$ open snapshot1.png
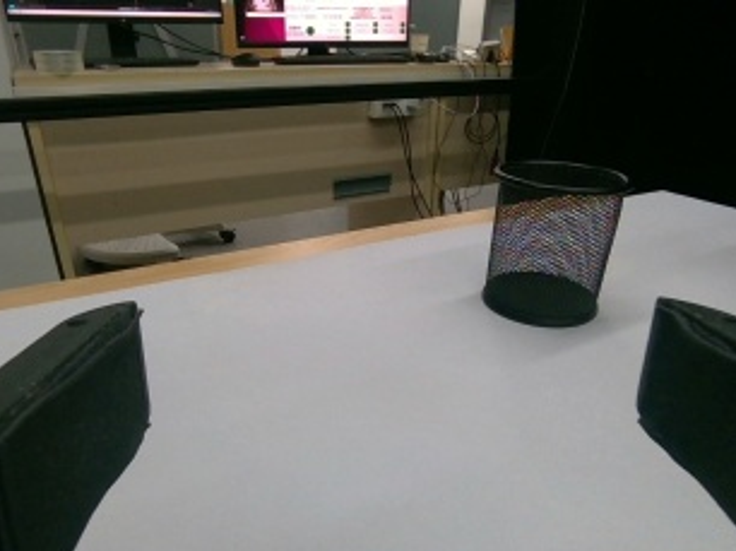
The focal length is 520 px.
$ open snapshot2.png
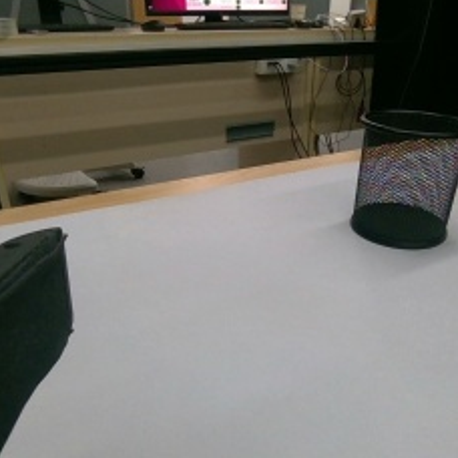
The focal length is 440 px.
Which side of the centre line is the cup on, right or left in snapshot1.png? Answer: right
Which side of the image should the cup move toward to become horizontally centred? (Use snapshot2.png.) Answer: left
